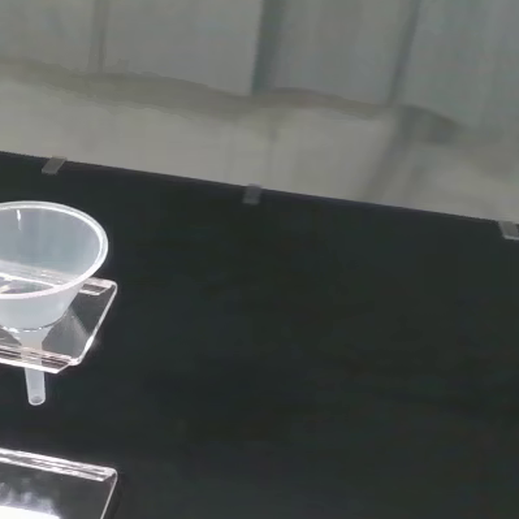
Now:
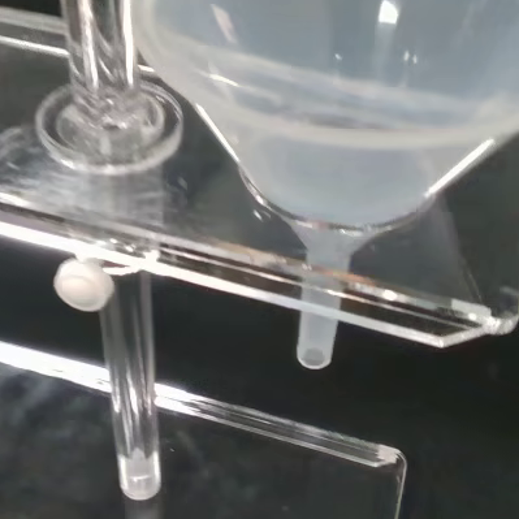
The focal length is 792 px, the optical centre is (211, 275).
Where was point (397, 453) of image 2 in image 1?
[113, 471]
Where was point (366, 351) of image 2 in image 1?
[106, 417]
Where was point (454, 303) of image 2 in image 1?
[60, 355]
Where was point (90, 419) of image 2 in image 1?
out of view
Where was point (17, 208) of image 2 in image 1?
out of view
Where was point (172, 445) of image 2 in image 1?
out of view
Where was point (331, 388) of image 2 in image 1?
[81, 439]
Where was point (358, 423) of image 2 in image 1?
[95, 457]
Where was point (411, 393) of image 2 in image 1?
[129, 439]
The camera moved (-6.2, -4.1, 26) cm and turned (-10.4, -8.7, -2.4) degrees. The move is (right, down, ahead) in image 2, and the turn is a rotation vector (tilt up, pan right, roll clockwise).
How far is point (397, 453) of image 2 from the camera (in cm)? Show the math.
Match in image 1: (113, 471)
Lens distortion: small
Corrected for the turn = (113, 471) rotated by (10.4, 8.7, 2.4) degrees = (230, 321)
Shift in x = 230 − 397 = -167 px
Pixels from centre = 230 − 211 = 19 px
Depth = (focal length × move right − pixels from centre × move ahead) / shift = (792 × (-6.2) − 19 × 26) / (-167) = (-4910.4 − 494) / (-167) = -5404.4 / (-167) = 32.4 cm
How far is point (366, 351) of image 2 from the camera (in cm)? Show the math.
Match in image 1: (106, 417)
Lens distortion: small
Corrected for the turn = (106, 417) rotated by (10.4, 8.7, 2.4) degrees = (225, 269)
Shift in x = 225 − 366 = -141 px
Pixels from centre = 225 − 211 = 14 px
Depth = (focal length × move right − pixels from centre × move ahead) / shift = (792 × (-6.2) − 14 × 26) / (-141) = (-4910.4 − 364) / (-141) = -5274.4 / (-141) = 37.4 cm
